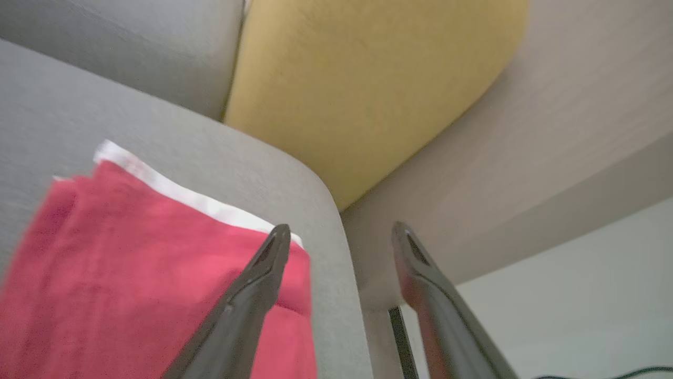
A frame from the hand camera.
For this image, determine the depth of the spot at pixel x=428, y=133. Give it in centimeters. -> 43.5 centimeters.
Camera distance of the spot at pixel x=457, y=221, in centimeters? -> 41.1 centimeters.
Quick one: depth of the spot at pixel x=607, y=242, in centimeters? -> 43.7 centimeters.
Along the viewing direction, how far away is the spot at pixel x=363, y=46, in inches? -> 12.0 inches.
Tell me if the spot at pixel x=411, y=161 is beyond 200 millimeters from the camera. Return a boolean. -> True
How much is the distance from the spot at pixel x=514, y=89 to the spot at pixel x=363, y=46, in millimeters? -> 241 millimeters.
